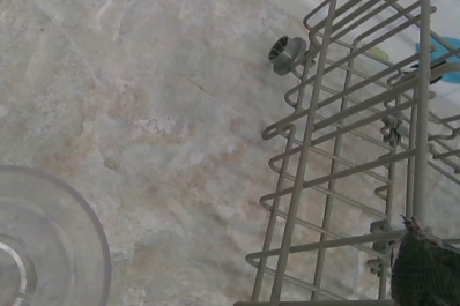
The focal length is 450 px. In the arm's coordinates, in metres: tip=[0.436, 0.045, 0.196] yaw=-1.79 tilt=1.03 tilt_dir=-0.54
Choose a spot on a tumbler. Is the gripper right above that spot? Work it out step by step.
Tumbler: pixel (0, 271)
Where the gripper would land: (15, 300)
Error right in the image: about -0.010 m
Error up in the image: about 0.014 m
Image right, in the arm's axes = (cos(yaw), sin(yaw)) = (cos(-1.79), sin(-1.79)) = (-0.217, -0.976)
Image up, in the arm's axes = (-sin(yaw), cos(yaw)) = (0.976, -0.217)
Move = error right * image right + error up * image up = -0.010 * (-0.217, -0.976) + 0.014 * (0.976, -0.217) = (0.016, 0.007) m
Goal = tip + move = (0.436, 0.045) + (0.016, 0.007) = (0.452, 0.052) m
Distance to move = sqrt(0.016^2 + 0.007^2) = 0.017 m
Lined up (within 0.02 m)? 0.017 < 0.02, so yes
